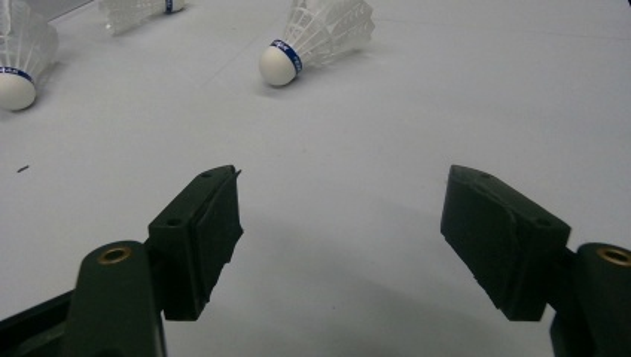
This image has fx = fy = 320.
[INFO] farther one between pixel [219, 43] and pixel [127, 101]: Pixel [219, 43]
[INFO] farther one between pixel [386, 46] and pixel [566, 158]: Pixel [386, 46]
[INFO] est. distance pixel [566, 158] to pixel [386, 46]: 15 cm
